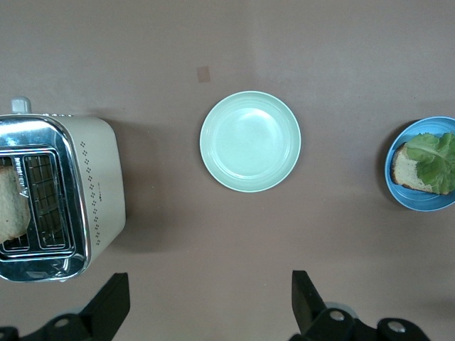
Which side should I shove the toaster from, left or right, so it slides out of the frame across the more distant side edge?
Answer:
left
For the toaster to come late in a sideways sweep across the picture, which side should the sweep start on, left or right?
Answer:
right
